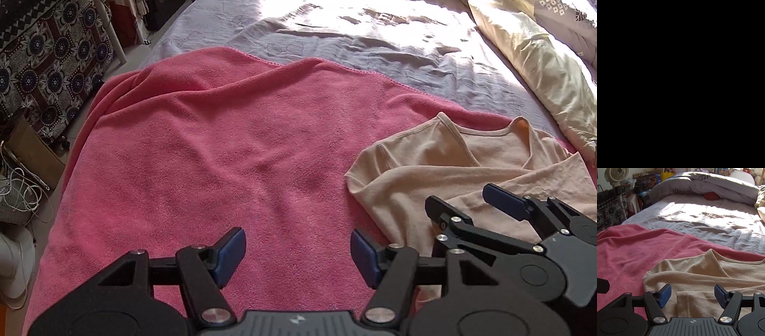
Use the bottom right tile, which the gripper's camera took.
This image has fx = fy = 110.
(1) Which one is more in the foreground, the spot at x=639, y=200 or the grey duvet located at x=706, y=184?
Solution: the grey duvet located at x=706, y=184
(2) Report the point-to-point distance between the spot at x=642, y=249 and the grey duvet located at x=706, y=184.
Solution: approximately 64.5 cm
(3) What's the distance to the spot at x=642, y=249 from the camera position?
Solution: approximately 28.3 cm
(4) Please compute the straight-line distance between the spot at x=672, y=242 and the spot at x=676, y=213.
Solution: approximately 22.1 cm
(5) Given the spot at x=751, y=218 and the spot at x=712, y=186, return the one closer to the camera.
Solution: the spot at x=751, y=218
